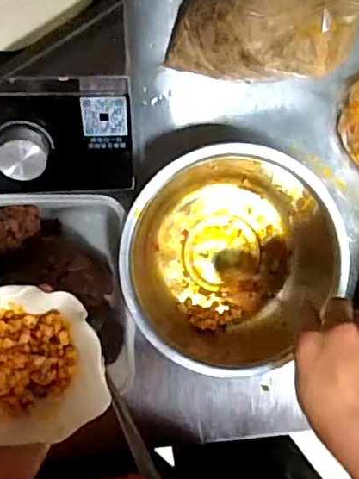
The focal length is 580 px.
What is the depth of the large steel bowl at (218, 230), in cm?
56.9
